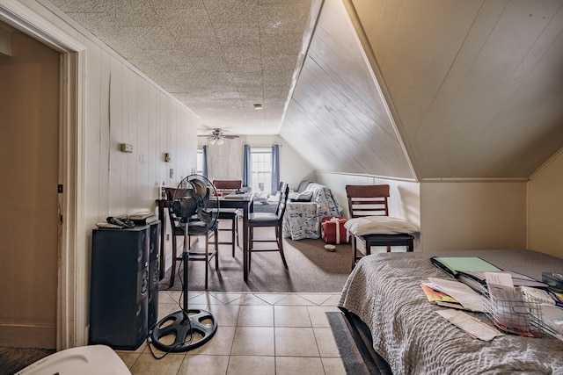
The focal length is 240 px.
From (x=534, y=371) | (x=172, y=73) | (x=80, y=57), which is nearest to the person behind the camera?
(x=534, y=371)

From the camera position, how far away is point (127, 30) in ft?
5.35

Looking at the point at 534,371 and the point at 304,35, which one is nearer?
the point at 534,371

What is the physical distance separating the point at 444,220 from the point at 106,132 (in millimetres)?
2977

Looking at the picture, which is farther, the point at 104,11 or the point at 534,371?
the point at 104,11

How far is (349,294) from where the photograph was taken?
5.46ft

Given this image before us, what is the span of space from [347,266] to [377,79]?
216 centimetres

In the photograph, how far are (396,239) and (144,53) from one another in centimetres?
270

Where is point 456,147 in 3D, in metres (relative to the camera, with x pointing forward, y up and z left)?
(1.90, 0.32, -1.41)

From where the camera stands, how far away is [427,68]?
4.73ft

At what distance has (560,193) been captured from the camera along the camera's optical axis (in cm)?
182

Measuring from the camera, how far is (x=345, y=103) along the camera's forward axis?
2393 millimetres

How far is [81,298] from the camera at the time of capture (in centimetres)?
155

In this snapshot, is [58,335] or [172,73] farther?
[172,73]

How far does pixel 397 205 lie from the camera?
2.60 metres

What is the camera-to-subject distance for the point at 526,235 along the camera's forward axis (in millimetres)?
2104

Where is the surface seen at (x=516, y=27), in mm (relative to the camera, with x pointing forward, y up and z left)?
(1194, 813, -1196)

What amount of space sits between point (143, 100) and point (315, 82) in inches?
69.9

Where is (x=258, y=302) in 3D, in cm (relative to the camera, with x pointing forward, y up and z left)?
(210, -103, 21)

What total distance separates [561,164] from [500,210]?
0.53 metres

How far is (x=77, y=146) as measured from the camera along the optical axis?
153 cm

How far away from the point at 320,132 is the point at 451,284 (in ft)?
9.60

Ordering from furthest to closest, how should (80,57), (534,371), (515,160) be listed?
(515,160) > (80,57) > (534,371)
